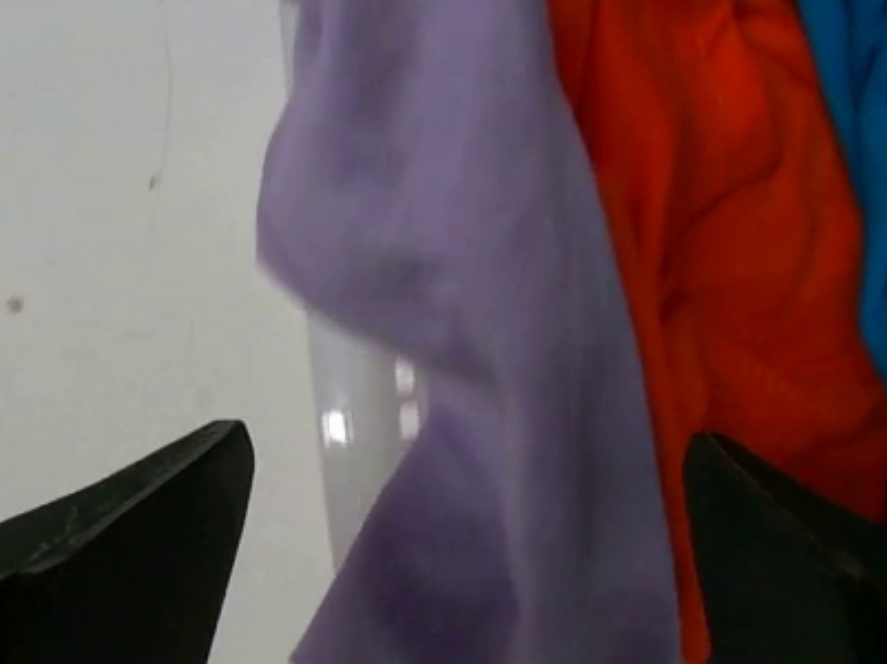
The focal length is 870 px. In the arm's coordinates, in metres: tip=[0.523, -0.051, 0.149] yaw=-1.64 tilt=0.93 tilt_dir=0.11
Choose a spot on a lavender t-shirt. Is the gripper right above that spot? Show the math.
Lavender t-shirt: pixel (456, 324)
Spot straight below the gripper: (579, 418)
Gap right in the image ≈ -0.006 m
Gap up in the image ≈ 0.023 m
Image right, in the arm's axes = (cos(yaw), sin(yaw)) = (cos(-1.64), sin(-1.64)) = (-0.069, -0.998)
Image up, in the arm's axes = (-sin(yaw), cos(yaw)) = (0.998, -0.069)
Move = gap right × image right + gap up × image up = -0.006 × (-0.069, -0.998) + 0.023 × (0.998, -0.069) = (0.023, 0.004) m
Target = tip + move = (0.523, -0.051) + (0.023, 0.004) = (0.546, -0.047) m
Distance to move = √(0.023² + 0.004²) = 0.023 m
Lined up (within 0.02 m)? 0.023 ≥ 0.02, so no
